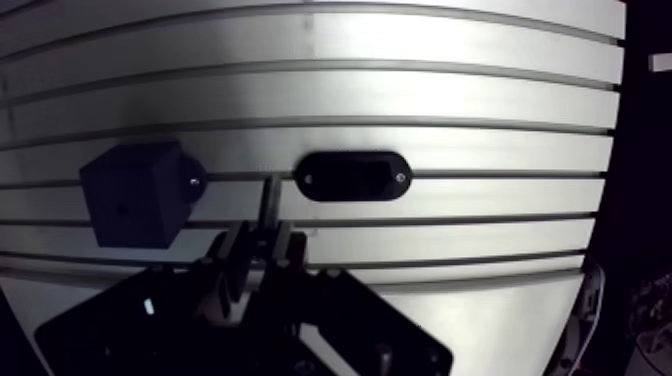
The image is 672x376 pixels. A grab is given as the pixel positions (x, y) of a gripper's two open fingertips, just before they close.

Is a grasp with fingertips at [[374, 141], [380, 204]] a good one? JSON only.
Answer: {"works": true}

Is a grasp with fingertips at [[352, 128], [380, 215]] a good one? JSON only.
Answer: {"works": true}

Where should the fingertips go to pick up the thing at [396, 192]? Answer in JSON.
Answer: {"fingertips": [[349, 143], [354, 203]]}

